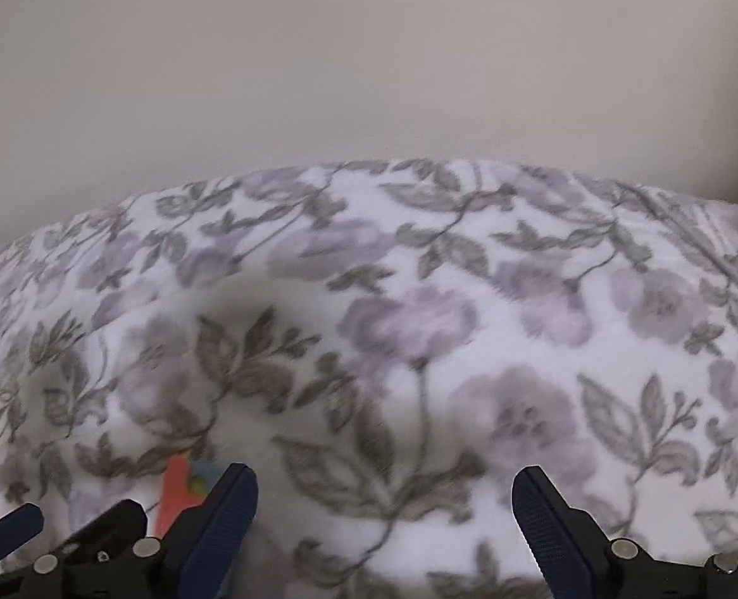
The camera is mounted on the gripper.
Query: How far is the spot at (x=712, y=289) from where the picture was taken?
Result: 191 mm
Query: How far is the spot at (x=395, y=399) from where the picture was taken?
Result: 179 mm
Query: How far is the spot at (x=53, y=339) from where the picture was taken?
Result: 250 mm
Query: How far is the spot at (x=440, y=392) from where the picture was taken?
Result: 178 mm
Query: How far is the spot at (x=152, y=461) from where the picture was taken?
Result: 176 mm
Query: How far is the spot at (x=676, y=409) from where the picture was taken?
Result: 152 mm
